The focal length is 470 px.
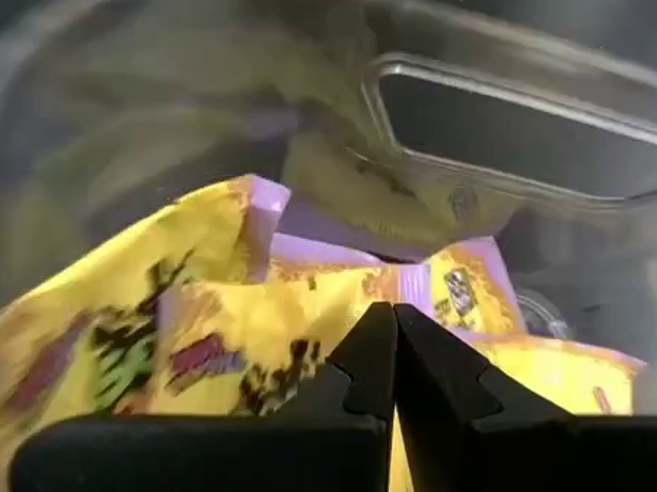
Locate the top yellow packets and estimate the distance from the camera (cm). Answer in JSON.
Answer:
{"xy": [313, 306], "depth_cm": 11.5}

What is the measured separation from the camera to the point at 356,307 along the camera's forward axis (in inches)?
4.61

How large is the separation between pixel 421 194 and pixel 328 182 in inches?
1.47

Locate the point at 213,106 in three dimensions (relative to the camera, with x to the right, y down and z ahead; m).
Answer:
(-0.042, -0.050, 0.173)

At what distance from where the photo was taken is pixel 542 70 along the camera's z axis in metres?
0.209

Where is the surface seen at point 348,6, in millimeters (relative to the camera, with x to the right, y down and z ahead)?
(9, -99, 193)

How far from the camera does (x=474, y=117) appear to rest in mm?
196

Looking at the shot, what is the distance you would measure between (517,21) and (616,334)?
14.5cm

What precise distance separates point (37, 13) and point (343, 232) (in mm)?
130

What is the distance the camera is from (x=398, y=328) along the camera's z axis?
0.090 metres

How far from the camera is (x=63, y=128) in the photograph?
0.526 feet

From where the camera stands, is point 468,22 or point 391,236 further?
point 468,22

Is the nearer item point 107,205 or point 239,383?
point 239,383

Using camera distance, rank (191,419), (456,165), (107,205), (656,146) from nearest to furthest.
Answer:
(191,419) → (107,205) → (456,165) → (656,146)

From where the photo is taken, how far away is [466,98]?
197 millimetres

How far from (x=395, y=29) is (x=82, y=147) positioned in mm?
130

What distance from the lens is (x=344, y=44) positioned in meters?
0.189

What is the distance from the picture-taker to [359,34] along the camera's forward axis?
7.53 inches
